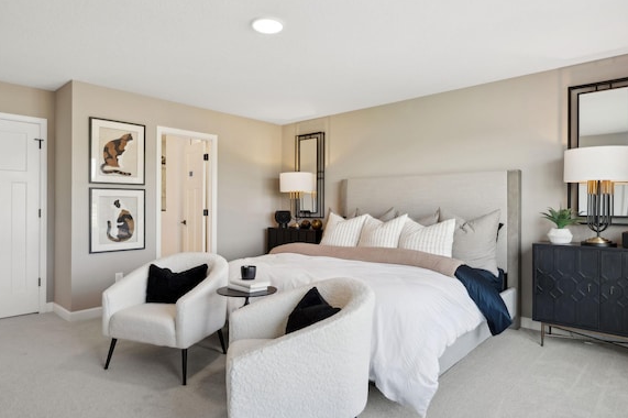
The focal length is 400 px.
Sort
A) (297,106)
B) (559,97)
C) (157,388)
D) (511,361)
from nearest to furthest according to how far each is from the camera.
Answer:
1. (157,388)
2. (511,361)
3. (559,97)
4. (297,106)

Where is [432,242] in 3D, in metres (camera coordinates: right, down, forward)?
(1.04, 0.29, 3.60)

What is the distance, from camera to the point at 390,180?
474 centimetres

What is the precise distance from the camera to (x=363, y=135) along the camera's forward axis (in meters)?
5.17

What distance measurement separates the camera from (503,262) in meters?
3.92

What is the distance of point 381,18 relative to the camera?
8.84 ft

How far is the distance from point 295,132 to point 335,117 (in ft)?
2.55

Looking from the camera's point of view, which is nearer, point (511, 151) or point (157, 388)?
point (157, 388)

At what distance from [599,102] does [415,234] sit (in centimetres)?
191

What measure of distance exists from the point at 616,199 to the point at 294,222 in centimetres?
373

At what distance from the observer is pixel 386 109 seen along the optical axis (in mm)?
4943

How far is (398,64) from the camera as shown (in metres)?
3.58

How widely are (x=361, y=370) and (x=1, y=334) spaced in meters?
3.48

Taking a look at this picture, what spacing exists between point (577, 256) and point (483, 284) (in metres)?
0.89

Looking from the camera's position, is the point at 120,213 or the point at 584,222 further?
the point at 120,213

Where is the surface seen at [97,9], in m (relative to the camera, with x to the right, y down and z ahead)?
(-1.39, -1.28, 2.53)

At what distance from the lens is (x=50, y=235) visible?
4.34 m

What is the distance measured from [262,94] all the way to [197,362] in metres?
2.88

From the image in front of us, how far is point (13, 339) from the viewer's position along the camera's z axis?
3435 mm

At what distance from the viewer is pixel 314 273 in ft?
9.88

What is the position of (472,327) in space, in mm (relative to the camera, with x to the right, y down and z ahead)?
(1073, 802, 2793)

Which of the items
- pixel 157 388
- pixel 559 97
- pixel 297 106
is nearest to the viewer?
pixel 157 388

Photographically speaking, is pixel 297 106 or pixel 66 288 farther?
pixel 297 106
